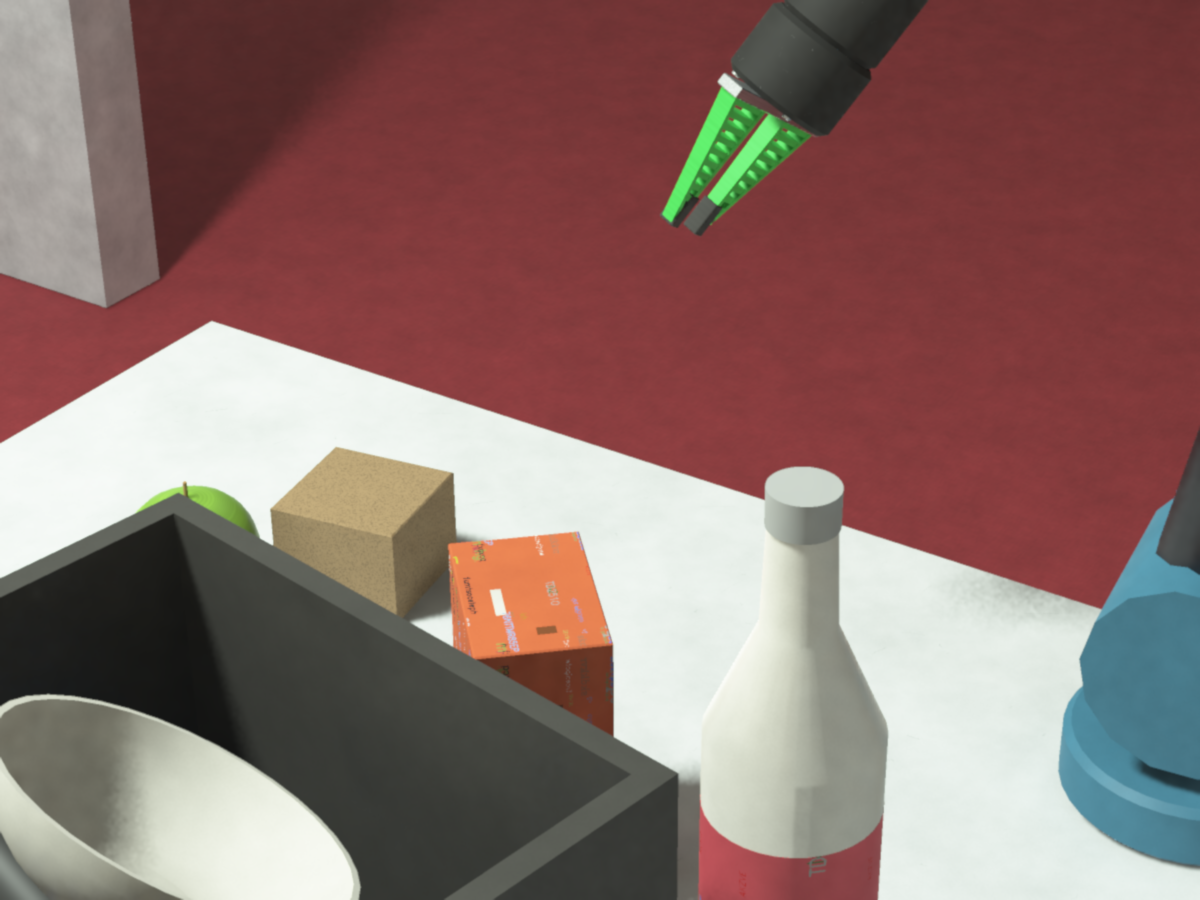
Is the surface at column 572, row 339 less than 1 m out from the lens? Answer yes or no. No
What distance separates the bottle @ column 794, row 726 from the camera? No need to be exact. Around 1.0 m
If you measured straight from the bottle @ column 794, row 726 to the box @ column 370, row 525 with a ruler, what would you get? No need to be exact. Around 0.5 m
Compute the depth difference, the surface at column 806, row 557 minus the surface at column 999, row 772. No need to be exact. Around -0.3 m
